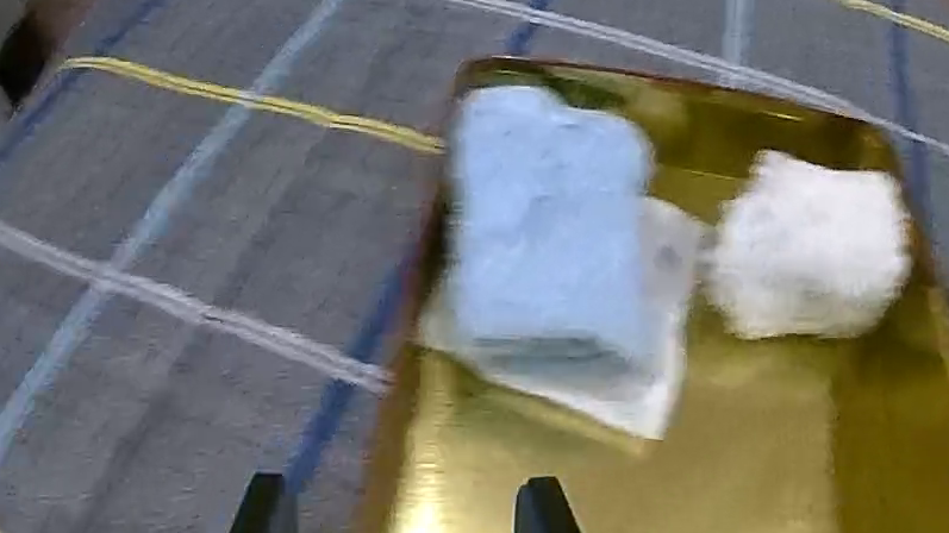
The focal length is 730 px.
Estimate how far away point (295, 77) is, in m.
0.33
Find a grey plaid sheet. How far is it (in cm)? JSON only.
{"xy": [148, 306], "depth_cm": 26.1}
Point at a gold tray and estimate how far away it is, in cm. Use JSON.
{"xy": [803, 509], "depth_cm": 20.7}
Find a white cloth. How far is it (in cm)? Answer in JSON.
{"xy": [809, 246], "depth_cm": 21.2}
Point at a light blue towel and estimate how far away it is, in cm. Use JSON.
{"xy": [550, 182], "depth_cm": 23.2}
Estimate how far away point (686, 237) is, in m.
0.26
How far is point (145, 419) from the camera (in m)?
0.23
